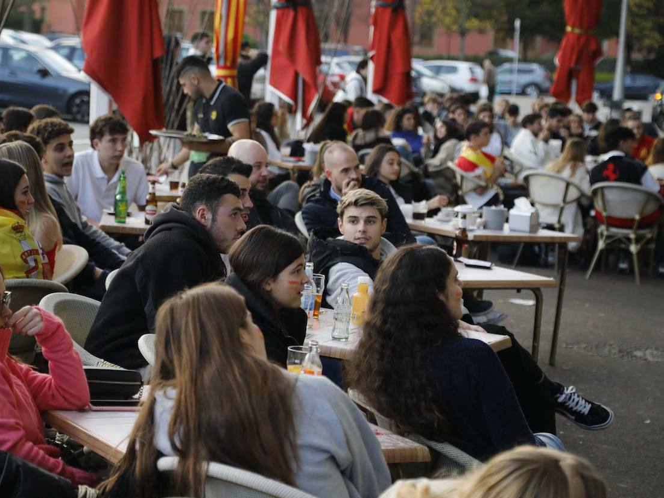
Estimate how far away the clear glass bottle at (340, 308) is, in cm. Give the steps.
Edge pixels: (344, 283), (340, 340)
Actual span ≈ 24.8 cm
Span in the image = √((344 − 340)² + (340 − 283)²) = 57 px
Focal length ≈ 1980 px
Depth = focal length × actual span ÷ span in the image = 1980 × 24.8 ÷ 57 = 861.5 cm
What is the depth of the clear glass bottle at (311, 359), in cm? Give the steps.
Edge pixels: (315, 340), (311, 375)
Actual span ≈ 12.2 cm
Span in the image = √((315 − 311)² + (375 − 340)²) = 35 px
Depth = focal length × actual span ÷ span in the image = 1980 × 12.2 ÷ 35 = 690.2 cm
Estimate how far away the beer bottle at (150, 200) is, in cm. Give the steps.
Edge pixels: (152, 182), (150, 223)
Actual span ≈ 29.0 cm
Span in the image = √((152 − 150)² + (223 − 182)²) = 41 px
Depth = focal length × actual span ÷ span in the image = 1980 × 29.0 ÷ 41 = 1400.5 cm
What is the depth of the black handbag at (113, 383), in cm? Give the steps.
Edge pixels: (87, 384), (143, 384)
Actual span ≈ 19.2 cm
Span in the image = 143 − 87 = 56 px
Depth = focal length × actual span ÷ span in the image = 1980 × 19.2 ÷ 56 = 678.9 cm
